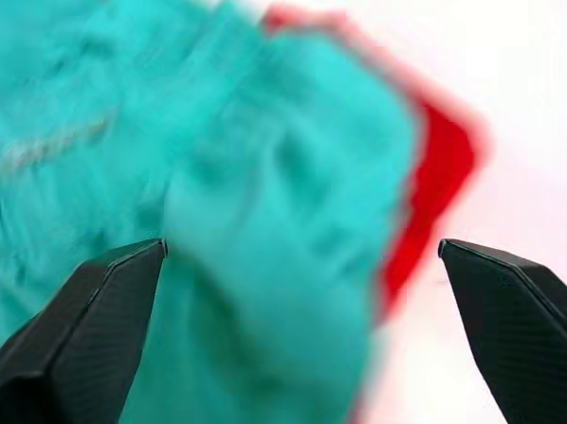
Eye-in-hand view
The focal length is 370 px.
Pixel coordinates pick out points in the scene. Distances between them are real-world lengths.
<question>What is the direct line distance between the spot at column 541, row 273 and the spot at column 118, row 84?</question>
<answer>Approx. 0.185 meters</answer>
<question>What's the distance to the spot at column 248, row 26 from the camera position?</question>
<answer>Approx. 0.187 meters</answer>
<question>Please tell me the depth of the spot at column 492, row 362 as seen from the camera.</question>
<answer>Approx. 0.081 meters</answer>
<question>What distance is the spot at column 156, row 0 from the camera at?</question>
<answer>Approx. 0.193 meters</answer>
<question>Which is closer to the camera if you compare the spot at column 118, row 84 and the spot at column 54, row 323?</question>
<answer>The spot at column 54, row 323</answer>
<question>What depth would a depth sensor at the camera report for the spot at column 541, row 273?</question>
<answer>Approx. 0.074 meters</answer>
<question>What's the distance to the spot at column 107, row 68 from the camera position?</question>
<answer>Approx. 0.184 meters</answer>
